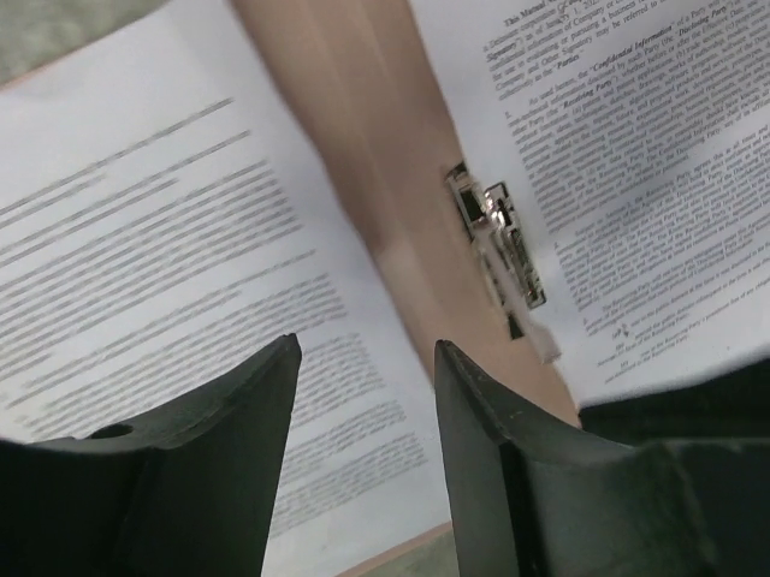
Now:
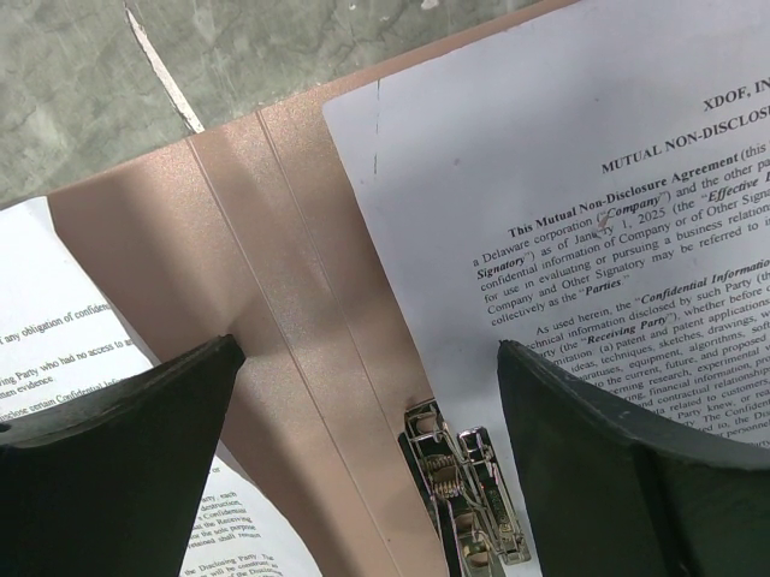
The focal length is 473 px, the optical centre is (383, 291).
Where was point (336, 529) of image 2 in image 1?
[404, 298]
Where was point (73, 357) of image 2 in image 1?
[195, 157]
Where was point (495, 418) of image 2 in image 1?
[511, 172]
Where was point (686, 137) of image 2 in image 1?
out of view
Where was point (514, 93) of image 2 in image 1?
out of view
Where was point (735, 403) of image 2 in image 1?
[664, 143]
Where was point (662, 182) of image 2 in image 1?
out of view
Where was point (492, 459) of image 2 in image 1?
[511, 209]
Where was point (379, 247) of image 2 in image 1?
[420, 41]
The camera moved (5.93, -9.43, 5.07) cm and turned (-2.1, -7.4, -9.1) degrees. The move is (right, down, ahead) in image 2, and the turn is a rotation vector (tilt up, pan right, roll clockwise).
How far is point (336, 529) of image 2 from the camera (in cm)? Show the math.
In image 1: (404, 298)
Lens distortion: small
Corrected for the turn = (404, 298) rotated by (2.1, 7.4, 9.1) degrees = (466, 289)
Shift in y = 289 - 529 = -240 px
Pixels from centre = 289 - 291 = -2 px
Depth = (focal length * move down - pixels from centre * move ahead) / shift = (473 * (-9.43) - (-2) * 5.07) / (-240) = (-4460.39 - (-10.14)) / (-240) = -4450.25 / (-240) = 18.5 cm
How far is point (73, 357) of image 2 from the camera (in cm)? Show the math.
In image 1: (195, 157)
Lens distortion: small
Corrected for the turn = (195, 157) rotated by (2.1, 7.4, 9.1) degrees = (284, 121)
Shift in y = 121 - 357 = -236 px
Pixels from centre = 121 - 291 = -170 px
Depth = (focal length * move down - pixels from centre * move ahead) / shift = (473 * (-9.43) - (-170) * 5.07) / (-236) = (-4460.39 - (-861.9)) / (-236) = -3598.49 / (-236) = 15.2 cm
